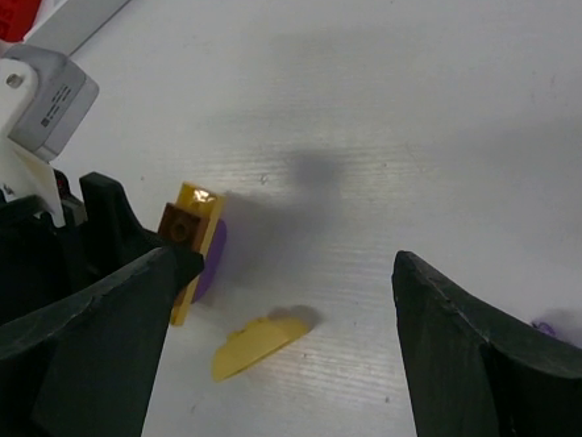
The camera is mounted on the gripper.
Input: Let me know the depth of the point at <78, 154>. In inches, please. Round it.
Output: 17 in
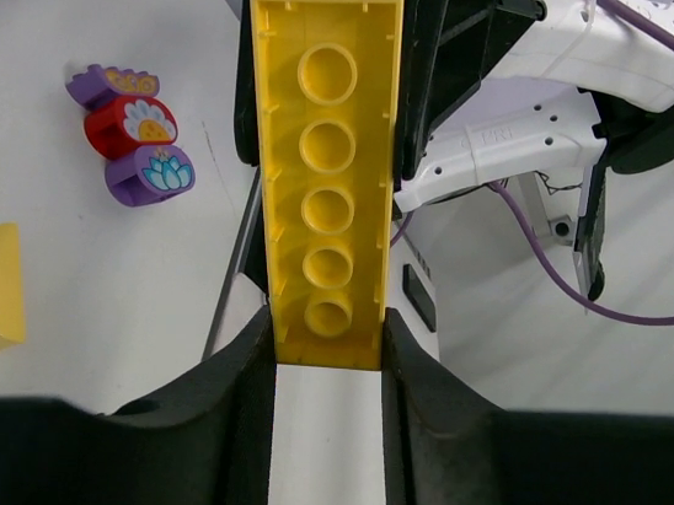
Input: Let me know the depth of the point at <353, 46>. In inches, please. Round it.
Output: 4 in
